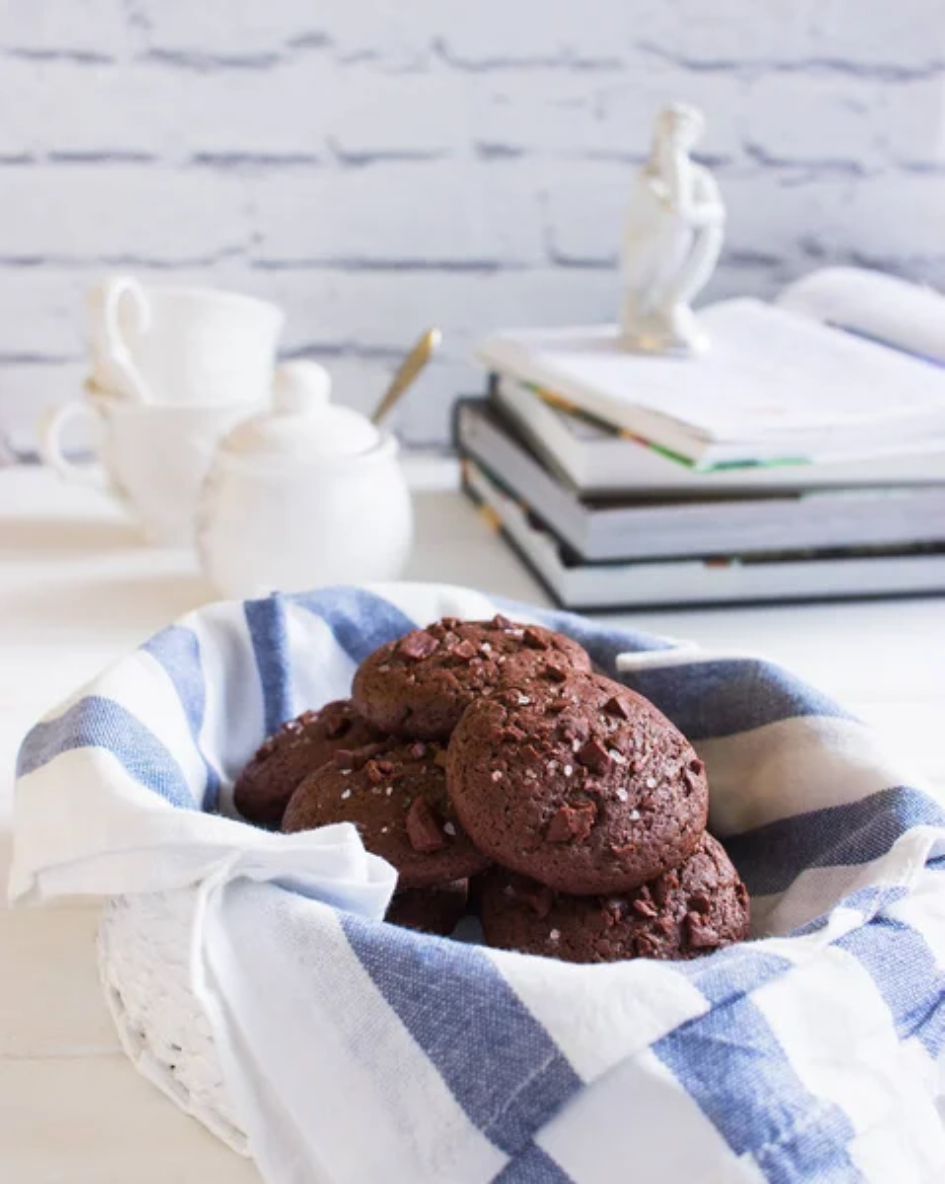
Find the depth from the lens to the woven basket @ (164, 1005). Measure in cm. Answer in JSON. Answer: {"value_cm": 68.2}
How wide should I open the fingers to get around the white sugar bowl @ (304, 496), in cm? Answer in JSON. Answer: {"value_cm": 9.7}
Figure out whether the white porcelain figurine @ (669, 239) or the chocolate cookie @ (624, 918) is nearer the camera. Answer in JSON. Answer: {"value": "chocolate cookie"}
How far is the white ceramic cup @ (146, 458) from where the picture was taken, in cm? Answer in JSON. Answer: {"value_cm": 103.0}
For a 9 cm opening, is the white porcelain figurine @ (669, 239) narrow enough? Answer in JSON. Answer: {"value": true}
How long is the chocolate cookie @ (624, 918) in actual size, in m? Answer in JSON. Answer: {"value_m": 0.086}
